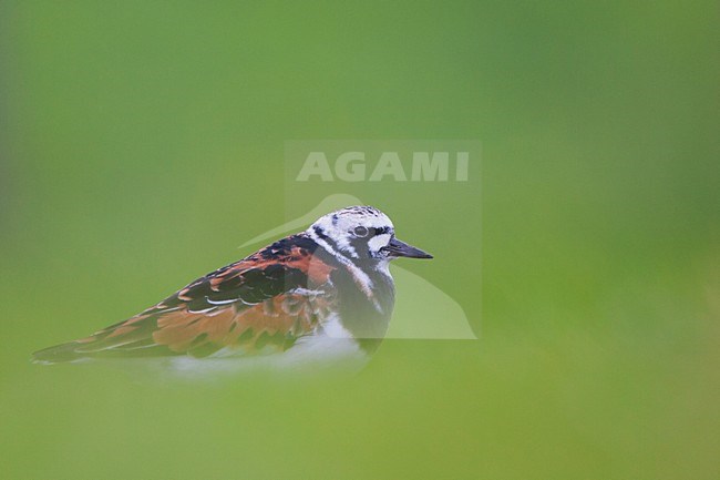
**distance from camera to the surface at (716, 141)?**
22.1 in

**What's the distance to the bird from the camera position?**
20.5 in

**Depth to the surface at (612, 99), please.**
22.0 in

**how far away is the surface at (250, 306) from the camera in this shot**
20.5 in

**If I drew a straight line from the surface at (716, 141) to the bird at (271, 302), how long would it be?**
10.2 in

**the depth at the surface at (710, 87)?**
22.1 in

